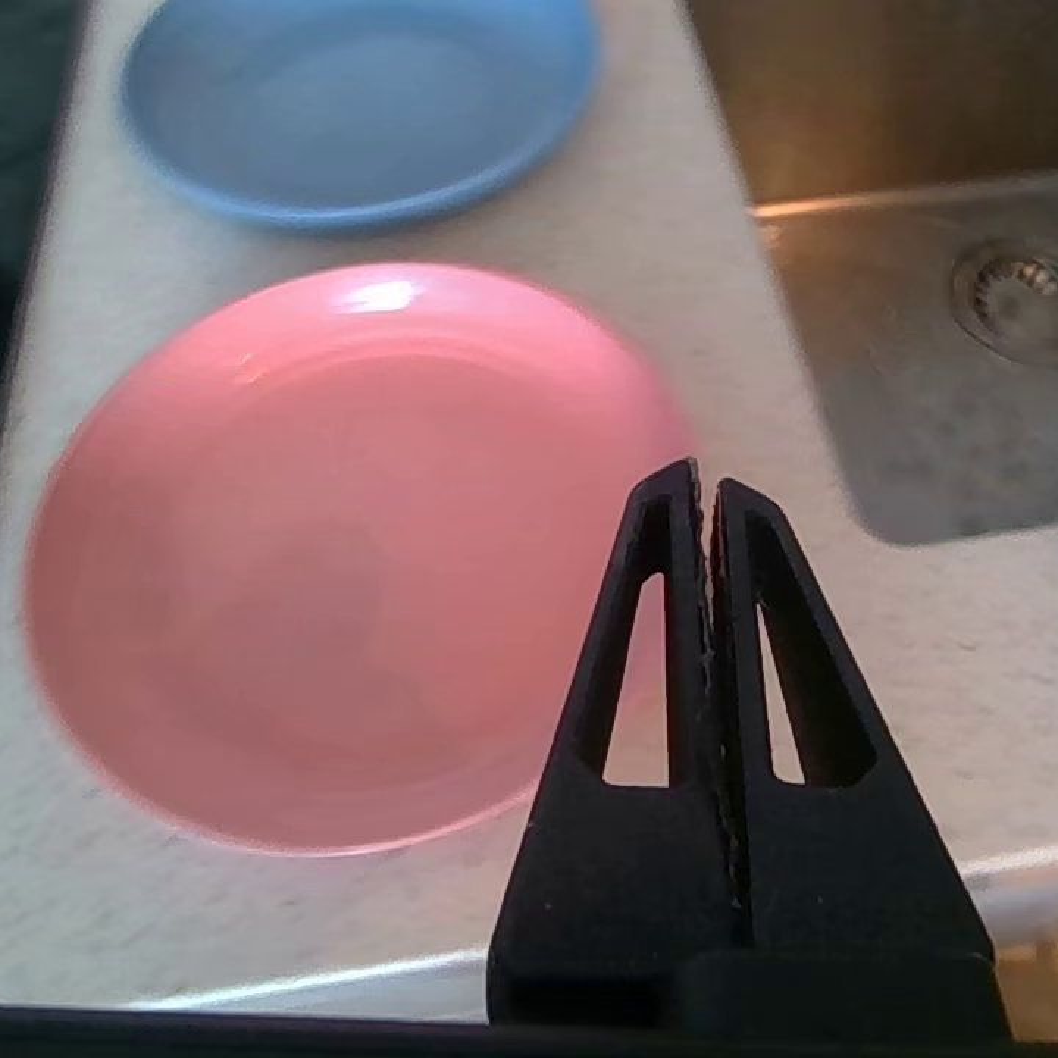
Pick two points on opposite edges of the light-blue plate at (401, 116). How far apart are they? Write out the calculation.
Real size: about 18.6 cm
Edge pixels: (127, 116), (579, 116)
Size in the image = 579 - 127 = 452 px
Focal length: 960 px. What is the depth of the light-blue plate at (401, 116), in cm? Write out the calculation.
Depth = focal length * real size / size in the image = 960 * 18.6 / 452 = 39.5 cm
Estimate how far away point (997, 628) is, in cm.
29.7
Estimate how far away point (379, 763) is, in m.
0.272
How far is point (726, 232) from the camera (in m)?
0.387
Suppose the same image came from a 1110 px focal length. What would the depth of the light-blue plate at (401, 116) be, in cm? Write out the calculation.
Depth = focal length * real size / size in the image = 1110 * 18.6 / 452 = 45.7 cm
